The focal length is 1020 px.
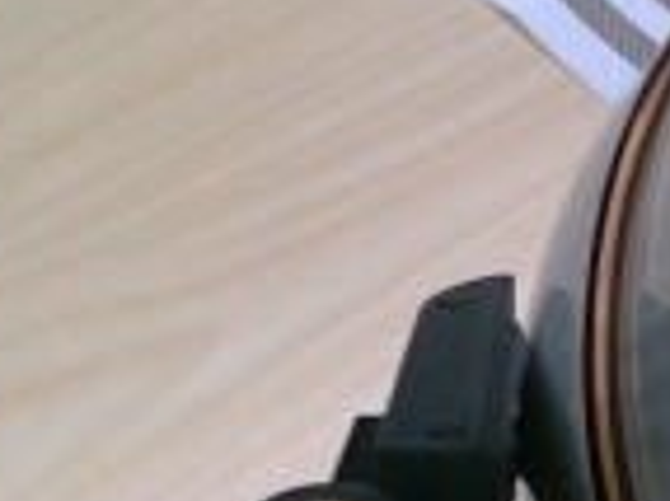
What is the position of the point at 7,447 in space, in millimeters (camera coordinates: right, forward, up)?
(-66, 224, -41)

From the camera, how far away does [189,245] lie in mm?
253

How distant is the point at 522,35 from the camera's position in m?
0.282

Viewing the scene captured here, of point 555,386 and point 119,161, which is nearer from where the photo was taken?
point 555,386

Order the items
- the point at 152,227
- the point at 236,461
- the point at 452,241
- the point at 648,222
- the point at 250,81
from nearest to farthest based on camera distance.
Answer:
1. the point at 648,222
2. the point at 236,461
3. the point at 452,241
4. the point at 152,227
5. the point at 250,81

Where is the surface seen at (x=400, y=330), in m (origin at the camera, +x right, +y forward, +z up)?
(0.015, 0.224, -0.017)

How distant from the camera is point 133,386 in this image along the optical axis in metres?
0.228

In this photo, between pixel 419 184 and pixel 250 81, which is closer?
pixel 419 184

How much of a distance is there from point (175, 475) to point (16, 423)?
0.039 metres

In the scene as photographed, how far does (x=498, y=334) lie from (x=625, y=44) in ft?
0.654

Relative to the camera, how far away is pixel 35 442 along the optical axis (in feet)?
0.734

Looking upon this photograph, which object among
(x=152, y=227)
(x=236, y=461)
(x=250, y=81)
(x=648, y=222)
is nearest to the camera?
(x=648, y=222)

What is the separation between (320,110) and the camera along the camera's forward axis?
10.87 inches

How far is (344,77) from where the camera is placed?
283mm

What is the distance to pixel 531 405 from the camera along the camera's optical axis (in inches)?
3.56

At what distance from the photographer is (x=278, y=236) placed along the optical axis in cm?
24.9

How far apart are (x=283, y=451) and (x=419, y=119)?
9.9cm

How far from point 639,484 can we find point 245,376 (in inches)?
6.13

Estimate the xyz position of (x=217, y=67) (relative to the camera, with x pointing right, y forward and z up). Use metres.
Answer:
(-0.030, 0.295, 0.050)

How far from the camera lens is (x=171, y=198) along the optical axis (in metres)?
0.264

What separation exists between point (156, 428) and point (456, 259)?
0.074 m

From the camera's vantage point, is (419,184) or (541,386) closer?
(541,386)

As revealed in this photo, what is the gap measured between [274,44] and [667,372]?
238 mm
